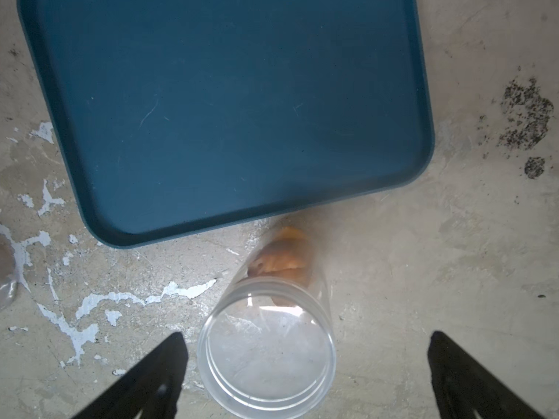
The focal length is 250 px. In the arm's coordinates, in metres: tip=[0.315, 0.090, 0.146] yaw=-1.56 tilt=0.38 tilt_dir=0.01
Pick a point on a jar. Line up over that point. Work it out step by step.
Jar: at (267, 368)
Spot straight below the gripper: (306, 323)
Offset right in the image ≈ -0.018 m
Offset up in the image ≈ -0.023 m
Image right, in the arm's axes = (cos(yaw), sin(yaw)) = (cos(-1.56), sin(-1.56)) = (0.011, -1.000)
Image up, in the arm's axes = (-sin(yaw), cos(yaw)) = (1.000, 0.011)
Move = offset right × image right + offset up × image up = -0.018 × (0.011, -1.000) + (-0.023) × (1.000, 0.011) = (-0.023, 0.018) m
New position = tip + move = (0.315, 0.090) + (-0.023, 0.018) = (0.292, 0.108) m
Distance to move = √((-0.023)² + 0.018²) = 0.029 m
Lined up already (within 0.02 m)? 0.029 ≥ 0.02, so no
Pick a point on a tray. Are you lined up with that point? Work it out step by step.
Tray: at (221, 101)
Spot straight below the gripper: (306, 323)
Offset right in the image ≈ -0.074 m
Offset up in the image ≈ 0.124 m
Image right, in the arm's axes = (cos(yaw), sin(yaw)) = (cos(-1.56), sin(-1.56)) = (0.011, -1.000)
Image up, in the arm's axes = (-sin(yaw), cos(yaw)) = (1.000, 0.011)
Move = offset right × image right + offset up × image up = -0.074 × (0.011, -1.000) + 0.124 × (1.000, 0.011) = (0.123, 0.075) m
New position = tip + move = (0.315, 0.090) + (0.123, 0.075) = (0.438, 0.165) m
Distance to move = √(0.123² + 0.075²) = 0.144 m
Lined up (within 0.02 m)? 0.144 ≥ 0.02, so no
